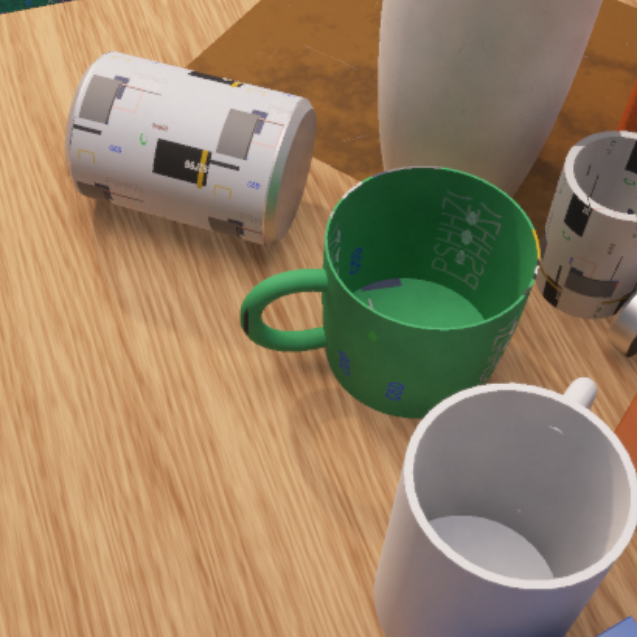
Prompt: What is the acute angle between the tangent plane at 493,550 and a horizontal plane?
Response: ~0°

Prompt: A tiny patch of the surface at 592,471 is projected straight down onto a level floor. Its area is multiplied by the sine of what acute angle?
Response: ~0°

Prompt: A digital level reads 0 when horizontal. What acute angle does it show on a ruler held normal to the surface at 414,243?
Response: ~5°

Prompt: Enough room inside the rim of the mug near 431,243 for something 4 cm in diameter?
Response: yep

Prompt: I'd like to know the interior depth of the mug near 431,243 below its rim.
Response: ~7 cm

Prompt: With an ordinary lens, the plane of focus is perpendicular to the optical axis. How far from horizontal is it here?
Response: ~37°

